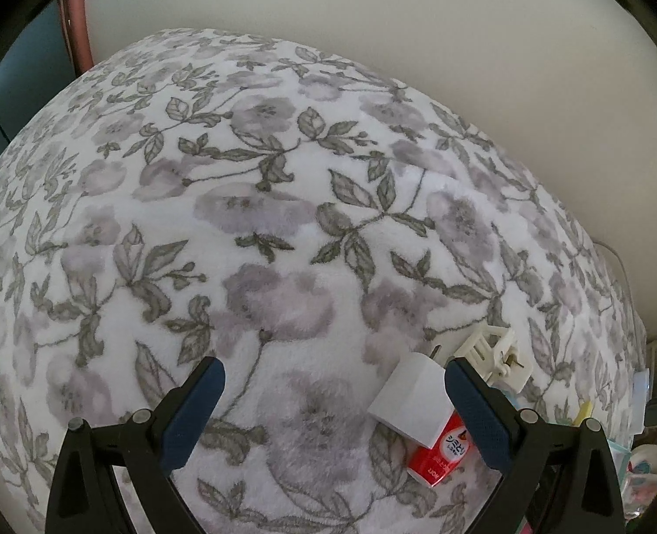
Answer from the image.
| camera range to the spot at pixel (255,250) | 16.6 centimetres. |
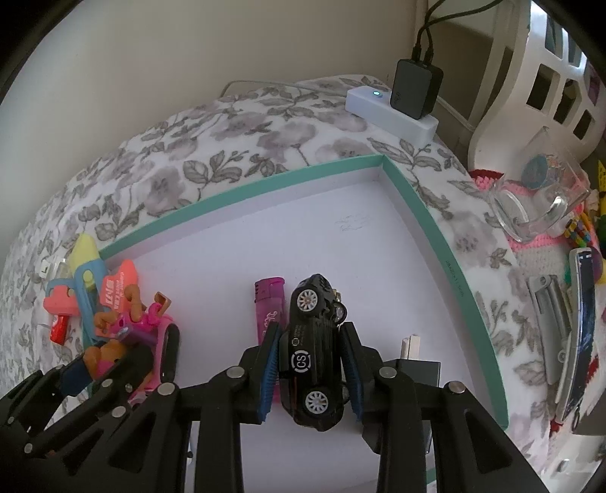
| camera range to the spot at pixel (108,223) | 20.9 centimetres. |
